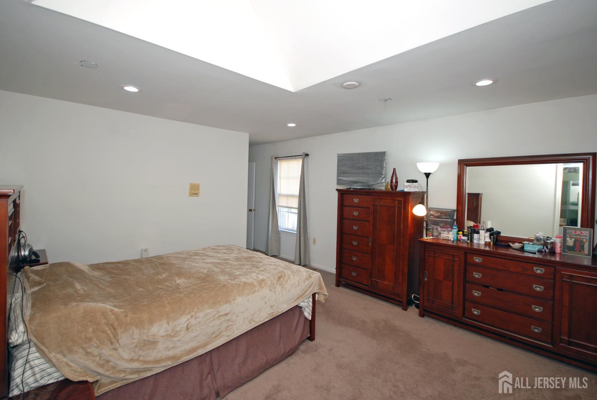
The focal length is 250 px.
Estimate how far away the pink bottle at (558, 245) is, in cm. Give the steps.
Endpoints: (558, 234), (557, 253)
Physical span ≈ 17.9 cm
Span in the image = √((558 − 557)² + (253 − 234)²) = 19 px
Depth = focal length × physical span ÷ span in the image = 250 × 17.9 ÷ 19 = 235.5 cm
